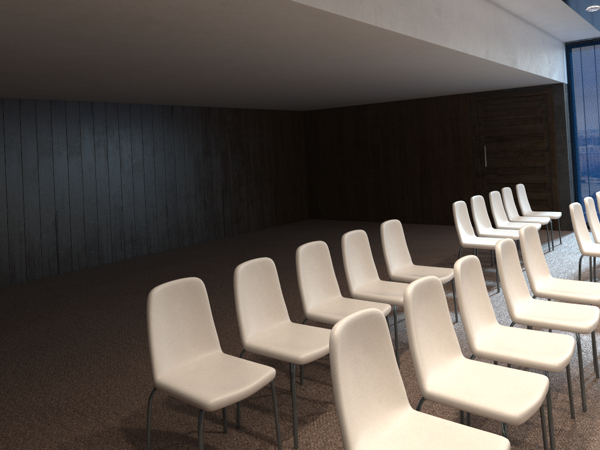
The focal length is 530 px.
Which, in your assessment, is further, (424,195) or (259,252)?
(424,195)

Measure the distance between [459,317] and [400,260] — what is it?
73 cm

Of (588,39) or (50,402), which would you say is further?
(588,39)

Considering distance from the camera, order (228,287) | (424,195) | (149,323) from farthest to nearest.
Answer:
(424,195)
(228,287)
(149,323)

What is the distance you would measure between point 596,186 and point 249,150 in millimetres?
6233

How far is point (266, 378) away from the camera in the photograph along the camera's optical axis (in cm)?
275

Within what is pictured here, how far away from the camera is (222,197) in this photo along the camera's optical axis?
10.1 metres

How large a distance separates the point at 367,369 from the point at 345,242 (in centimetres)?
195

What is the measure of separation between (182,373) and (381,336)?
1123mm

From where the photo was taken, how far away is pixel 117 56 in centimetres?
446

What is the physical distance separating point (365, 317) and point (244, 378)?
0.83 metres

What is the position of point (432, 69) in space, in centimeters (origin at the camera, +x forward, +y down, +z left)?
(624, -187, -160)

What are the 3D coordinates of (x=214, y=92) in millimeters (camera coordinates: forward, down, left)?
(7476, -1893, 1231)

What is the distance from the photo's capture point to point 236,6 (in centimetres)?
311

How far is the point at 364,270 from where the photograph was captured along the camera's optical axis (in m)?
4.37

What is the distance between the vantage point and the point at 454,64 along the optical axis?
19.3 ft

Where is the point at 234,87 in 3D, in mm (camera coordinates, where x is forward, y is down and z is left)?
(7035, -1849, 888)

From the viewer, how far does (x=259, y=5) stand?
310 centimetres

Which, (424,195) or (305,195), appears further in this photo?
(305,195)

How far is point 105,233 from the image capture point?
8244mm

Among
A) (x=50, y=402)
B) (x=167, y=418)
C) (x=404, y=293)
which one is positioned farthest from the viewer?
(x=50, y=402)

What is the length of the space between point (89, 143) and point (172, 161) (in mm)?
1553

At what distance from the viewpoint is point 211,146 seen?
9.79 m
